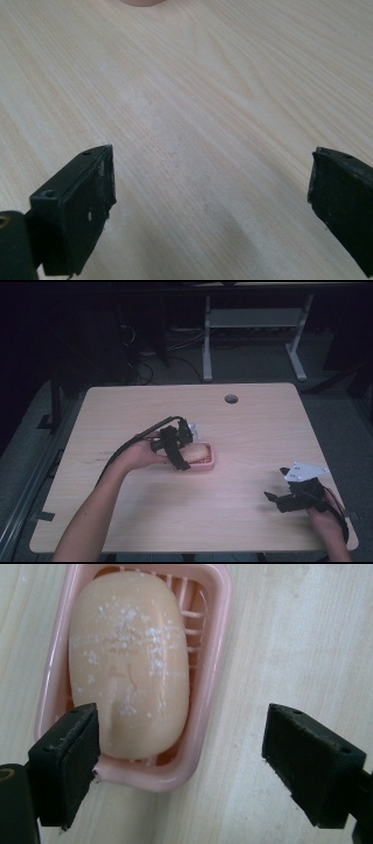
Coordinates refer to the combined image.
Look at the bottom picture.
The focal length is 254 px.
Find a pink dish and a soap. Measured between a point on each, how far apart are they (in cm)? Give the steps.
Pink dish: pixel (216, 675), depth ≈ 12.4 cm
Soap: pixel (128, 663), depth ≈ 11.2 cm
Gap across the image ≈ 4.1 cm
Depth gap = 12.4 − 11.2 = 1.2 cm
Distance = √(gap across the image² + depth gap²) = √(4.1² + 1.2²) = 4.3 cm
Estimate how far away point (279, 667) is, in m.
0.15
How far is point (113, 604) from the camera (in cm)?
11.3
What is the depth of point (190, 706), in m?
0.13
